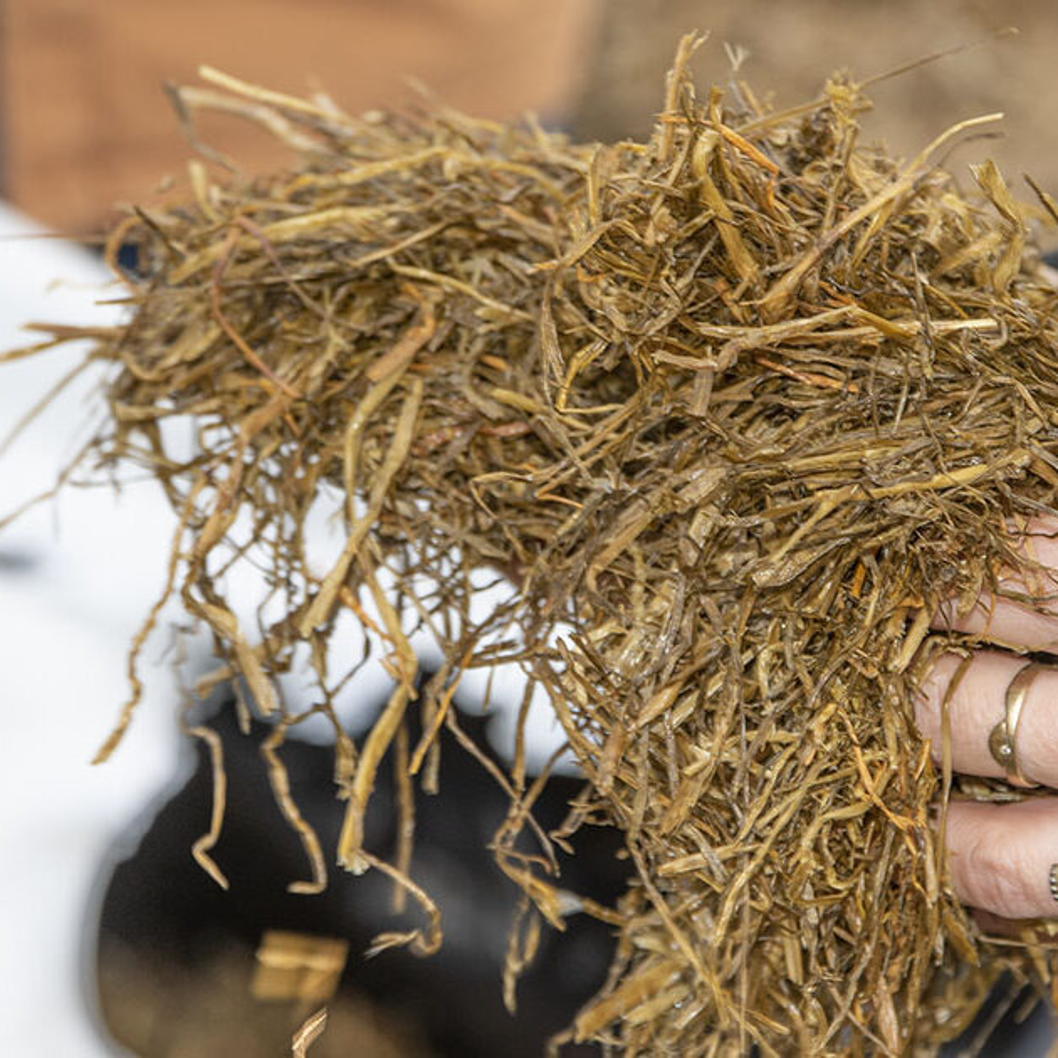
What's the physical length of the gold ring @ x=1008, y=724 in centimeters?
2.0 centimeters
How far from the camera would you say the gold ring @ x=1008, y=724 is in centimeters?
33.7 centimeters
